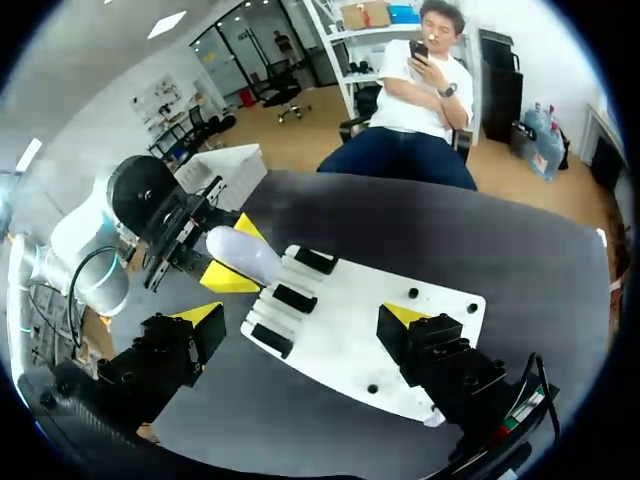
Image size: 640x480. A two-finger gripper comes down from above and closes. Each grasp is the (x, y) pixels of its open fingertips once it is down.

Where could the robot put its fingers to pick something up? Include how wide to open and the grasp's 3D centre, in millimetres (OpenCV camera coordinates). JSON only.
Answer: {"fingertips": [[411, 282], [414, 306]], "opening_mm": 32, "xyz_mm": [125, 73, 224]}

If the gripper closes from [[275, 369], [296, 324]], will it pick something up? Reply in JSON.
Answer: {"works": true}

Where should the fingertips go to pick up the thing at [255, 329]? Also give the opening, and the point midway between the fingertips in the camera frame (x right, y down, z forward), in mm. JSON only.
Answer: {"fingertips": [[269, 354], [285, 327]], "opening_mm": 43, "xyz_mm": [-40, 139, 245]}

